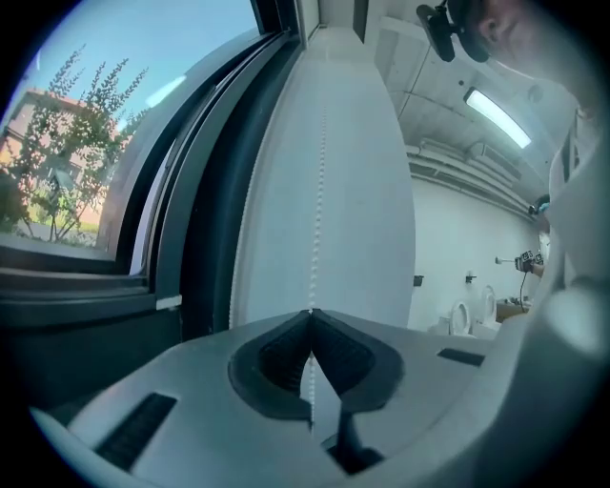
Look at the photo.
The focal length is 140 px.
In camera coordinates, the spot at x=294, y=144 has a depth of 0.19m.
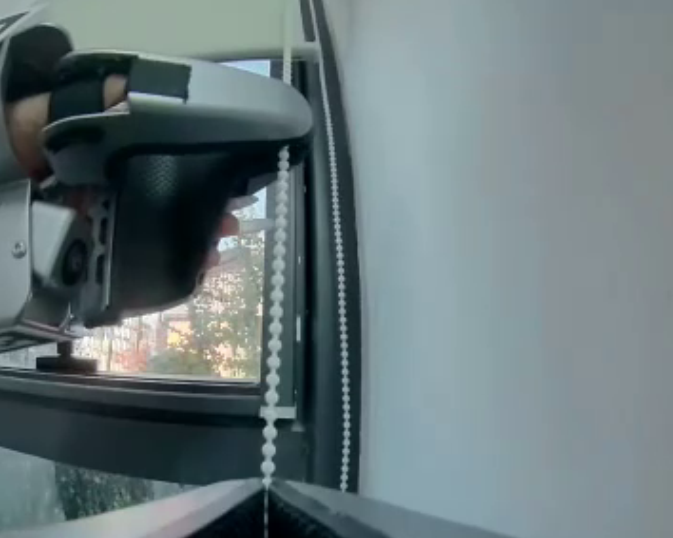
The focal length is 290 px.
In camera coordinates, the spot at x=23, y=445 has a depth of 0.16m.
